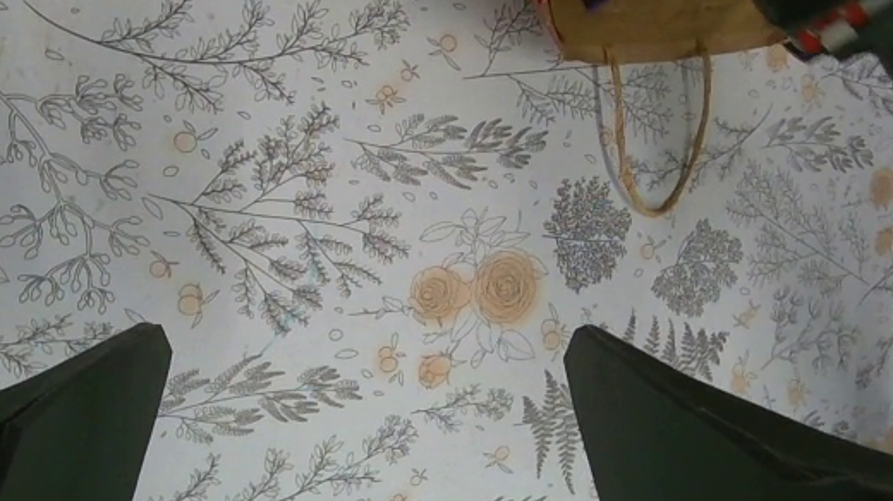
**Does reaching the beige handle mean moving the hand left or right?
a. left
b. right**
b.

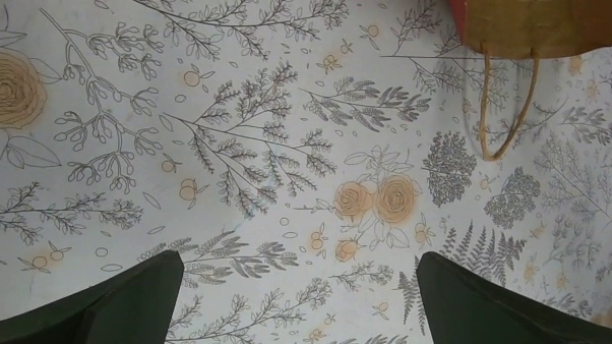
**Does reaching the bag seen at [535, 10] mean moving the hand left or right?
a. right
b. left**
a.

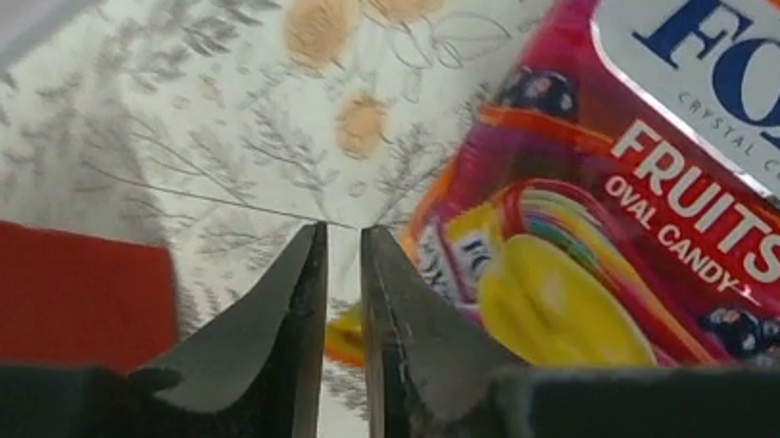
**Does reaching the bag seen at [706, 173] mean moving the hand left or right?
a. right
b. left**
a.

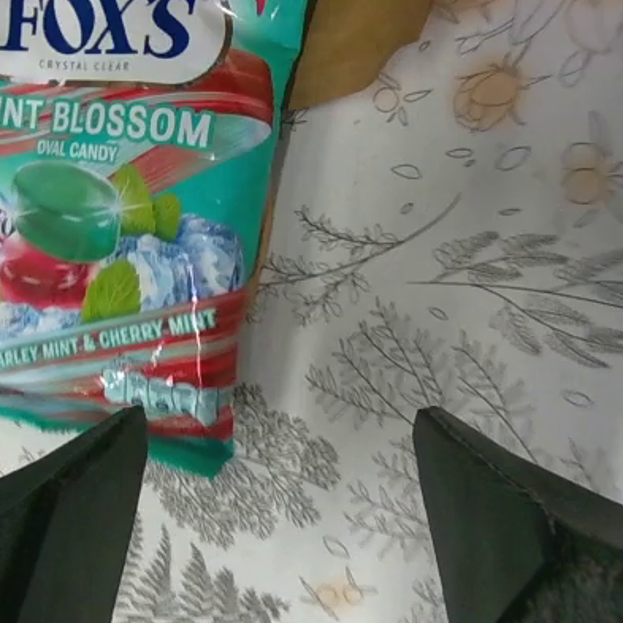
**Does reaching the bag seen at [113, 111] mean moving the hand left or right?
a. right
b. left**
b.

